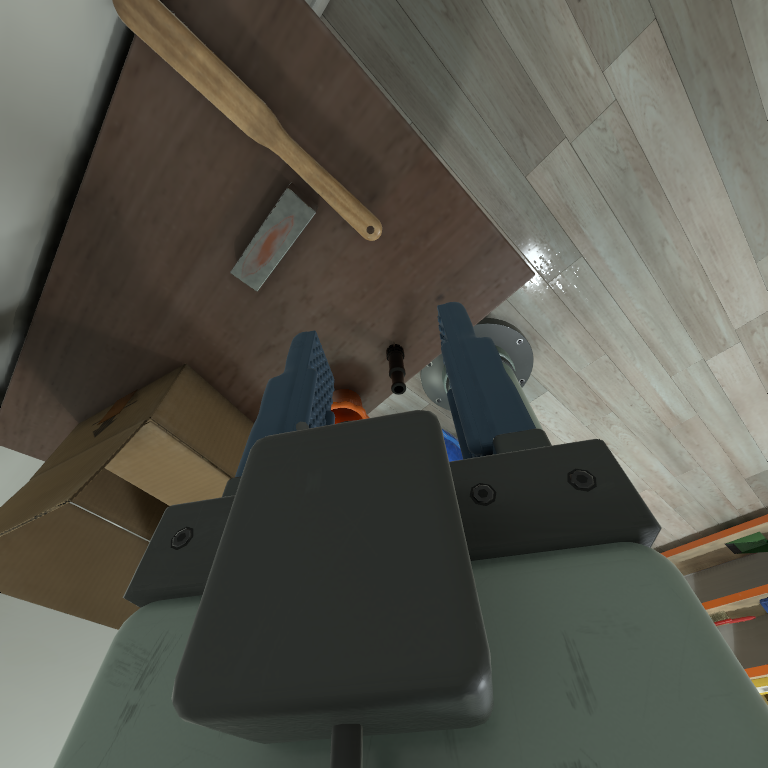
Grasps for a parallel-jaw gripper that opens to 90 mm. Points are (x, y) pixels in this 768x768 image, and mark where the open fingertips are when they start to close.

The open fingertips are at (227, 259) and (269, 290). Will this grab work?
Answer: No

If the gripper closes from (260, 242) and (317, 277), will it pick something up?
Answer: No

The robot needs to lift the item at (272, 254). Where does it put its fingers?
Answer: [[252, 220], [296, 254]]

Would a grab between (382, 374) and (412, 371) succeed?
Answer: Yes

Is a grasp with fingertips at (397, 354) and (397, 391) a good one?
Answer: Yes

